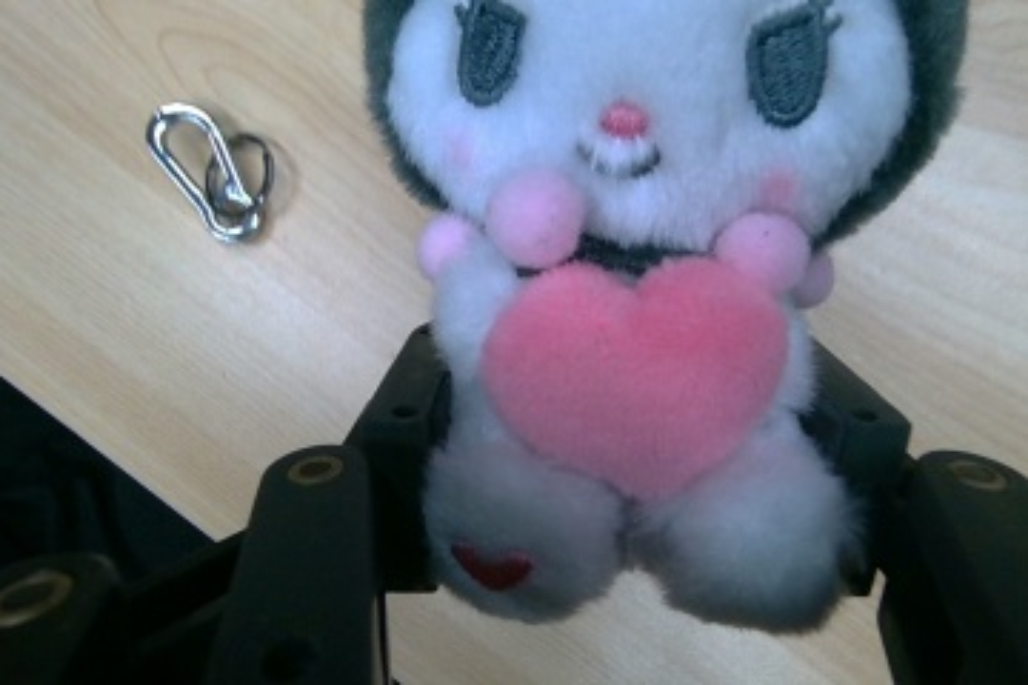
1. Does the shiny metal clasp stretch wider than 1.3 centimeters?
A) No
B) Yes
B
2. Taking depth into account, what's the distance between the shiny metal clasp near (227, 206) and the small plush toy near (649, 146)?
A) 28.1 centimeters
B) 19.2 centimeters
B
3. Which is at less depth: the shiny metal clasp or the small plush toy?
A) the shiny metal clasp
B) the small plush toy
B
